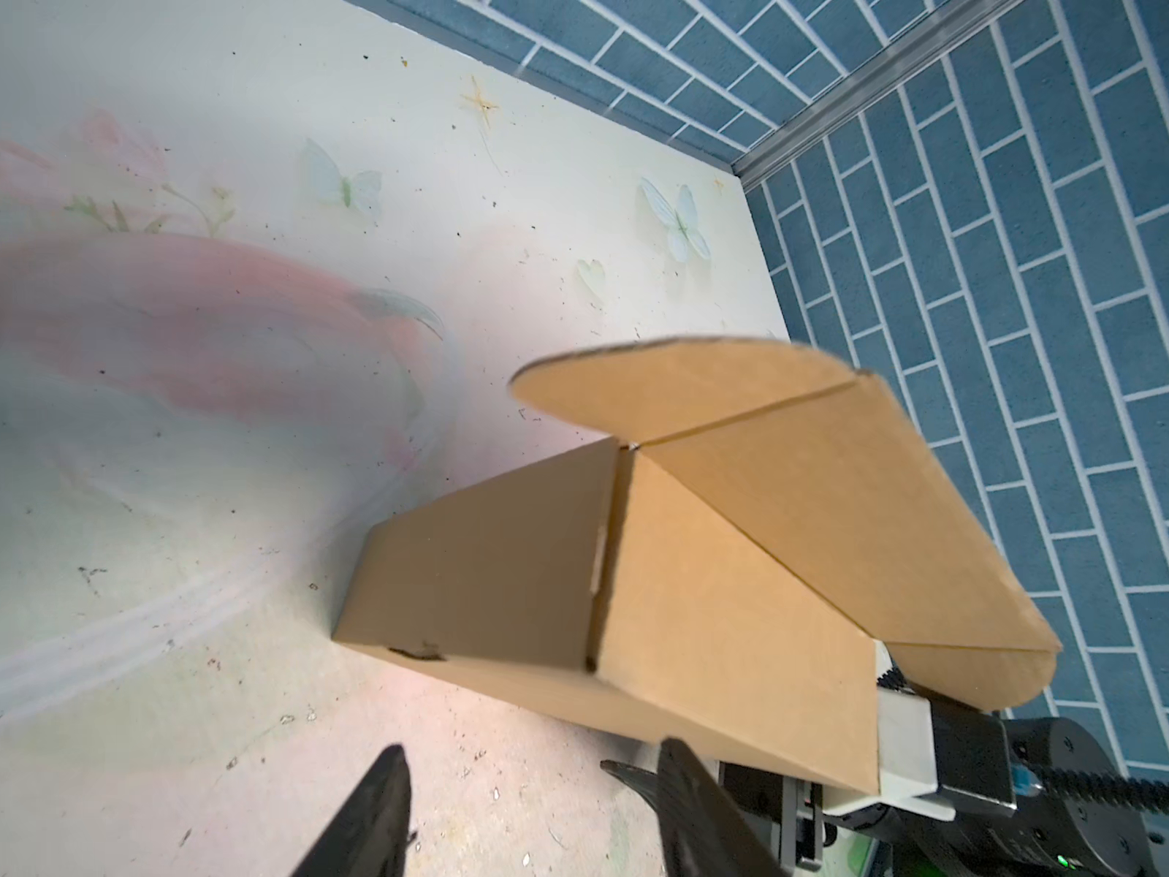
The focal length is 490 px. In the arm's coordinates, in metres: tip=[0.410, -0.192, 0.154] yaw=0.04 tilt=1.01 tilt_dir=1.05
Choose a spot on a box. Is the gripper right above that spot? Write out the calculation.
Box: at (660, 586)
Going straight down, the gripper lands at: (306, 697)
Error right in the image ≈ 0.021 m
Error up in the image ≈ 0.029 m
Image right, in the arm's axes = (cos(yaw), sin(yaw)) = (cos(0.04), sin(0.04)) = (0.999, 0.040)
Image up, in the arm's axes = (-sin(yaw), cos(yaw)) = (-0.040, 0.999)
Move = error right × image right + error up × image up = 0.021 × (0.999, 0.040) + 0.029 × (-0.040, 0.999) = (0.020, 0.030) m
New position = tip + move = (0.410, -0.192) + (0.020, 0.030) = (0.430, -0.162) m
Length of the move = √(0.020² + 0.030²) = 0.036 m
Lined up (within 0.02 m)? 0.036 ≥ 0.02, so no
